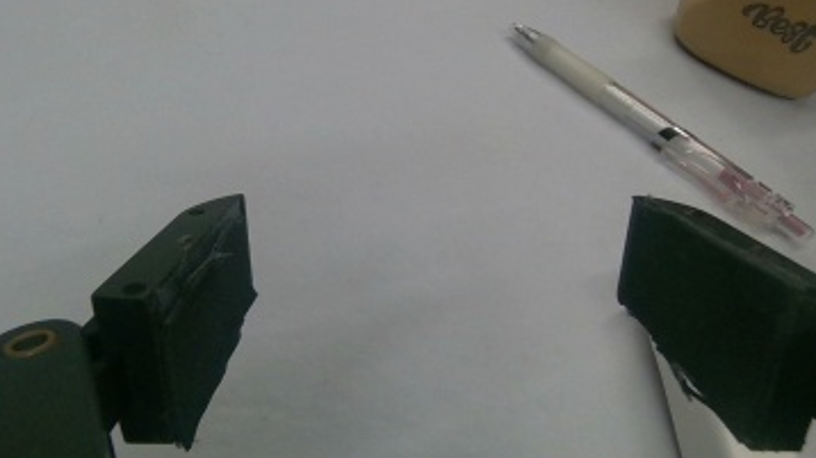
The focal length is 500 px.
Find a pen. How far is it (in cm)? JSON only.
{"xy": [739, 190], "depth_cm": 19.5}
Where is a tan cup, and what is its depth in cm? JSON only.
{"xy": [773, 10], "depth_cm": 22.3}
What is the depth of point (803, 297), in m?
0.06
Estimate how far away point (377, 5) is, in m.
0.24
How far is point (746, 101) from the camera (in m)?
0.25
